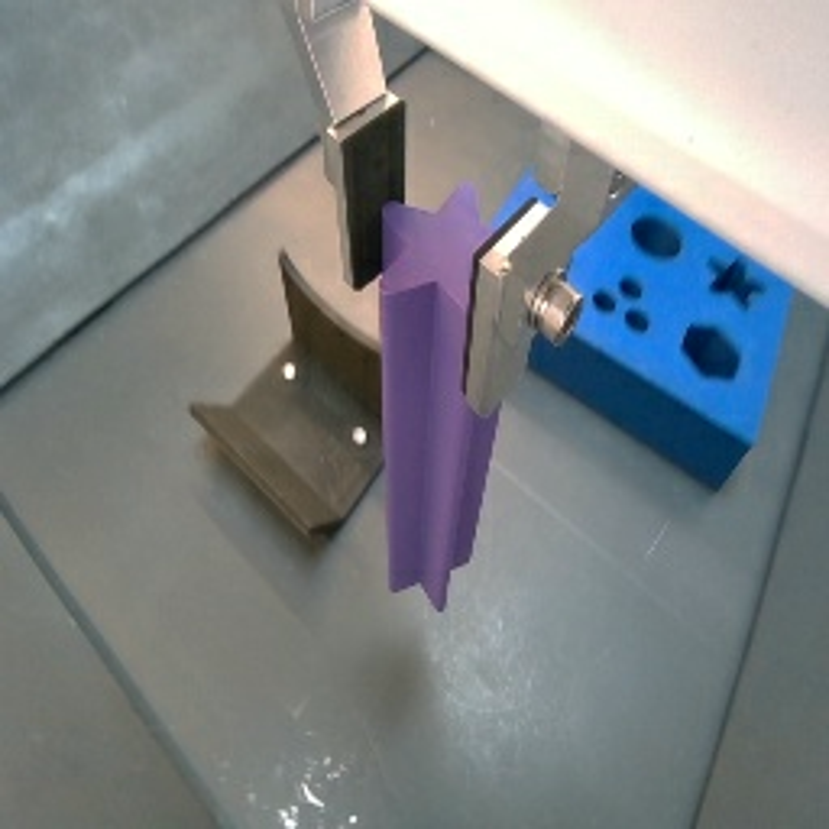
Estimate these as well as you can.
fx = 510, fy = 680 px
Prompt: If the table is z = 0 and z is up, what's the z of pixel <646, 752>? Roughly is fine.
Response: 0 cm.

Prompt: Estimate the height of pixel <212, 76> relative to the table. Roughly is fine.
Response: 6 cm.

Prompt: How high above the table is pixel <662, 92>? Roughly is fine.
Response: 30 cm.

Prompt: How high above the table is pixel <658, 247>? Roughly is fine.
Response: 3 cm.

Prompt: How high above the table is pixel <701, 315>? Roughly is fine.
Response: 5 cm.

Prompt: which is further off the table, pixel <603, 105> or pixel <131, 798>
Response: Pixel <603, 105>.

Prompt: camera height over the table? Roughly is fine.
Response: 33 cm.

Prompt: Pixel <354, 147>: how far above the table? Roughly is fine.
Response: 25 cm.

